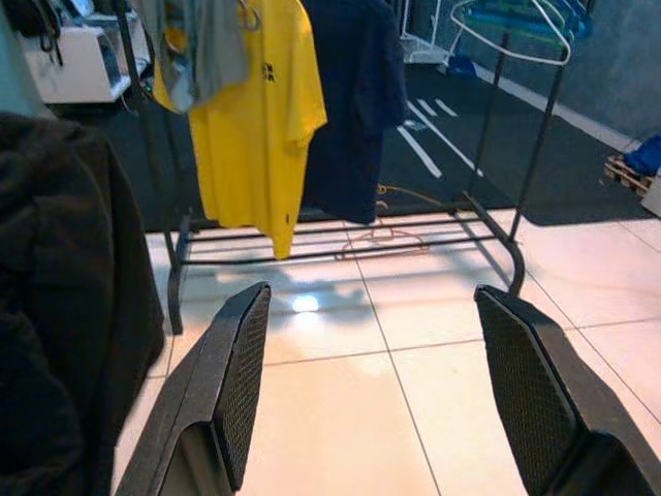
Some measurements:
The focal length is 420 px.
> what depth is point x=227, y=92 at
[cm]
82.6cm
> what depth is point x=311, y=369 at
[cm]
94.1cm
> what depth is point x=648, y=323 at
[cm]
103.8cm
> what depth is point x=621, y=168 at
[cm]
163.9cm
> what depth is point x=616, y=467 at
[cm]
6.7cm
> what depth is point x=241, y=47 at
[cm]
74.5cm
